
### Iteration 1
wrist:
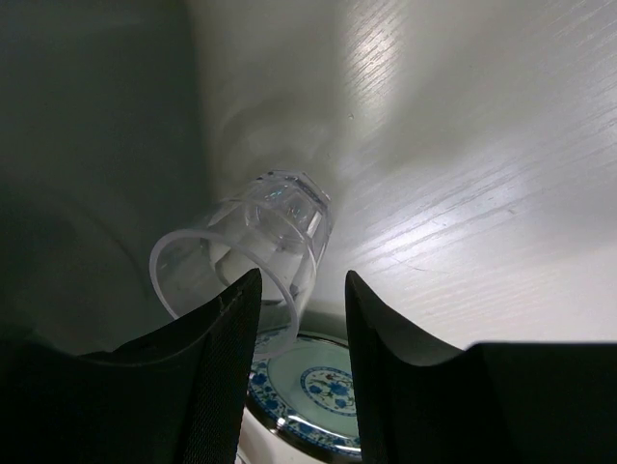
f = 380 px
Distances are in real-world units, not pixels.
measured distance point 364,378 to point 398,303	12.3 cm
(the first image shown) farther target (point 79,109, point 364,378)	point 79,109
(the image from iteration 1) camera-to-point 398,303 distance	20.6 cm

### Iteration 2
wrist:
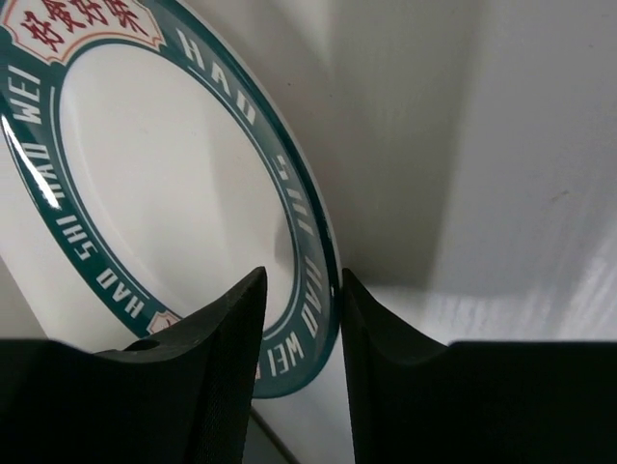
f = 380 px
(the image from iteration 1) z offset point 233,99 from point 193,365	10.3 cm

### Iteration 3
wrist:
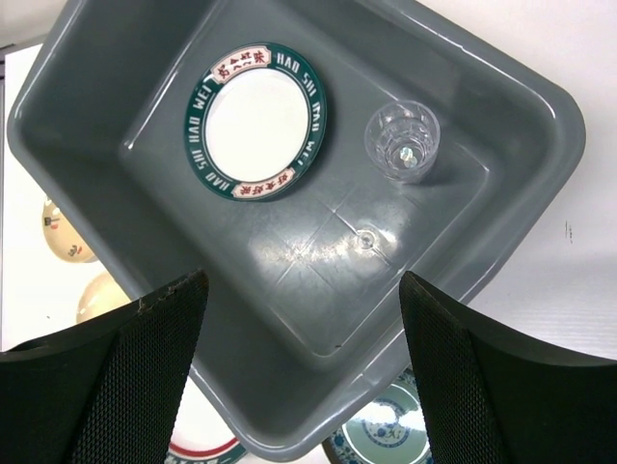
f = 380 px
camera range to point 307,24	45.7 cm
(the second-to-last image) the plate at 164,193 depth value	17.9 cm

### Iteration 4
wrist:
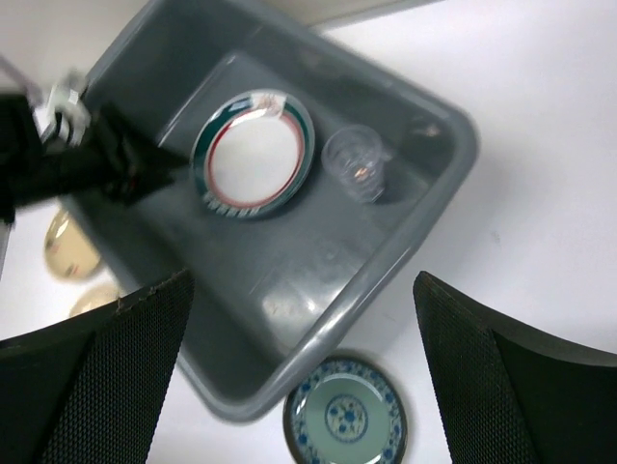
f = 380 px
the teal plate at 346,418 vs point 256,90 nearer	the teal plate at 346,418
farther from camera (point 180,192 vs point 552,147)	point 180,192
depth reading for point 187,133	64.7 cm
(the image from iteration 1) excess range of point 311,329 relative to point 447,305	4.7 cm
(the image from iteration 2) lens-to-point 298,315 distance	15.7 cm
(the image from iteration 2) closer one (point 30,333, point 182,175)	point 182,175
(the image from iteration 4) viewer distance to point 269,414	48.6 cm
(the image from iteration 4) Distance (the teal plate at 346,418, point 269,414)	10.3 cm
